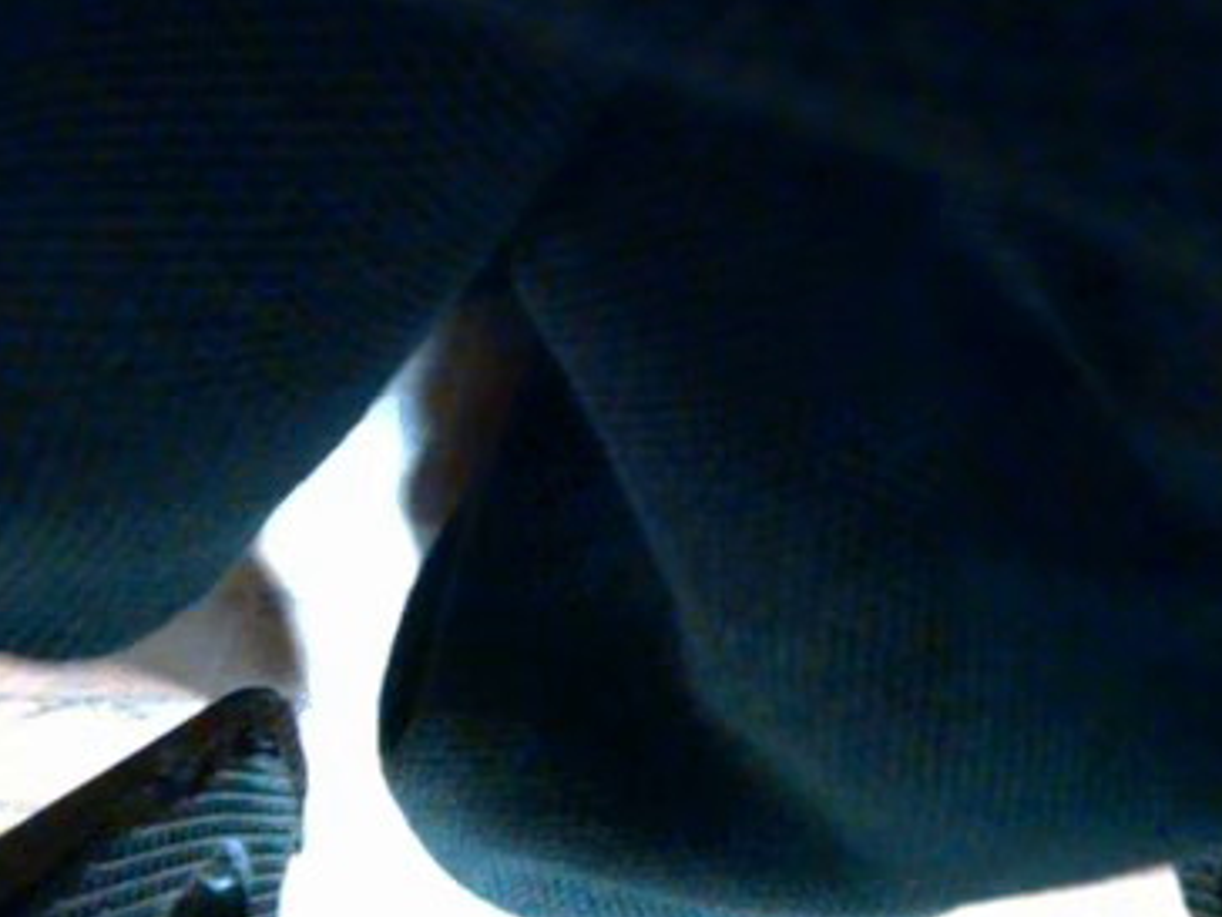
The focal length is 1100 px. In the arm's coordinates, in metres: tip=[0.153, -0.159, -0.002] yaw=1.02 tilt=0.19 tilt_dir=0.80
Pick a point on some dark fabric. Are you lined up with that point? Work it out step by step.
Dark fabric: pixel (961, 458)
Going straight down, the gripper lands at: (721, 744)
Gap right in the picture: about 0.012 m
Gap up in the picture: about 0.040 m
Picture right, in the arm's axes = (cos(yaw), sin(yaw)) = (cos(1.02), sin(1.02)) = (0.523, 0.852)
Picture up, in the arm's axes = (-sin(yaw), cos(yaw)) = (-0.852, 0.523)
Move = gap right * picture right + gap up * picture up = 0.012 * (0.523, 0.852) + 0.040 * (-0.852, 0.523) = (-0.028, 0.031) m
Target = tip + move = (0.153, -0.159) + (-0.028, 0.031) = (0.125, -0.128) m
Length of the move = sqrt((-0.028)^2 + 0.031^2) = 0.042 m
Lined up (within 0.02 m)? 0.042 >= 0.02, so no
